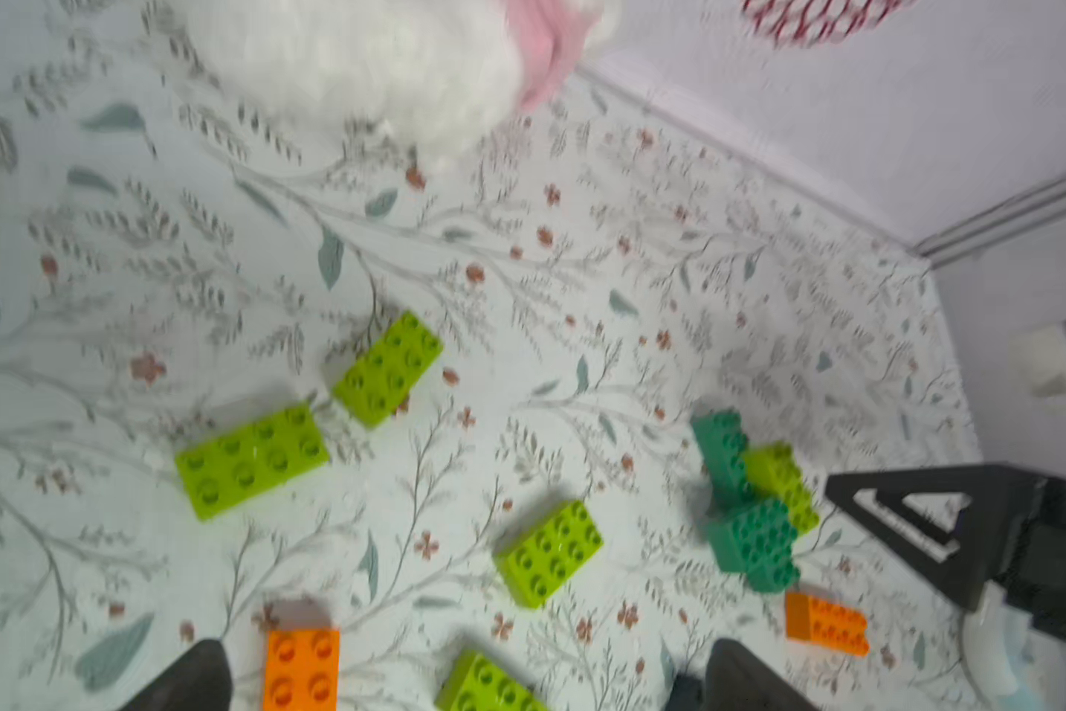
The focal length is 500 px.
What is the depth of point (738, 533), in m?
0.338
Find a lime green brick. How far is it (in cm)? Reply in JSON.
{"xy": [486, 700], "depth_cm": 25.6}
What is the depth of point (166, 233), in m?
0.266
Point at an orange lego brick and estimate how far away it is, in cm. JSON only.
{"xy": [302, 654], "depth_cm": 22.6}
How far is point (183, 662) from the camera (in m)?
0.086
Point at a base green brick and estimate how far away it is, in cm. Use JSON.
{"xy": [550, 552], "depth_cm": 29.2}
